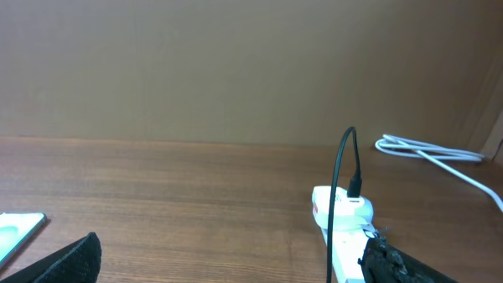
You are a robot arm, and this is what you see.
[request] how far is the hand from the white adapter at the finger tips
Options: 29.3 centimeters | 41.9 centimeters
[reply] 29.3 centimeters
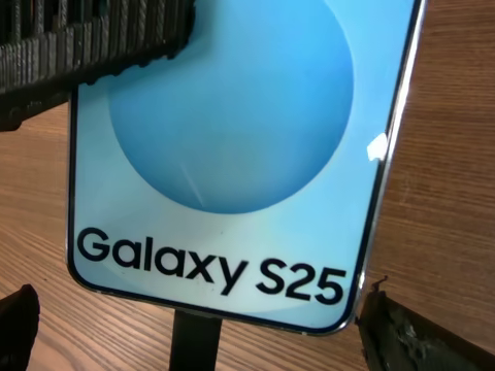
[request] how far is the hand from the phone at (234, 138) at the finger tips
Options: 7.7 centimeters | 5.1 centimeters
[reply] 5.1 centimeters
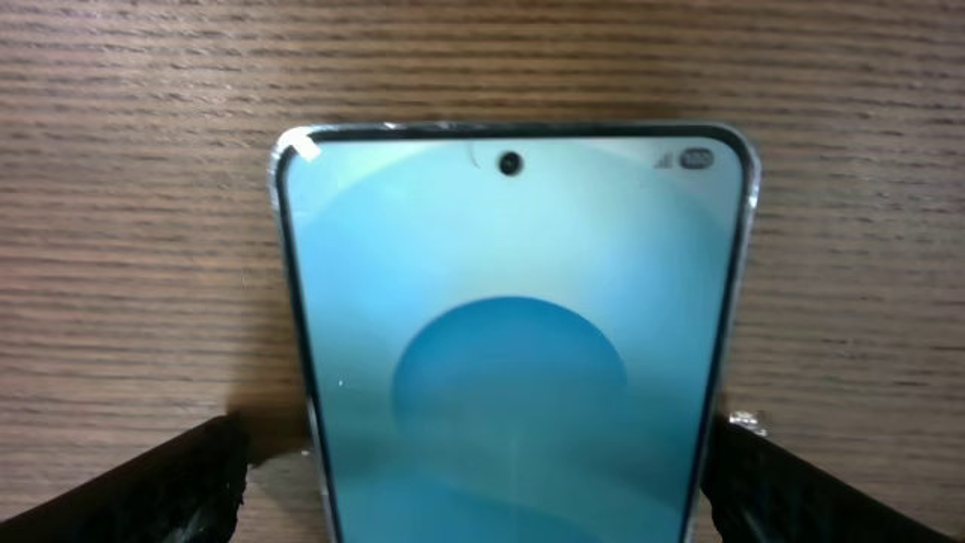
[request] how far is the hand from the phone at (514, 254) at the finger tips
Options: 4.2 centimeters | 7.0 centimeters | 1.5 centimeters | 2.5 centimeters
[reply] 4.2 centimeters
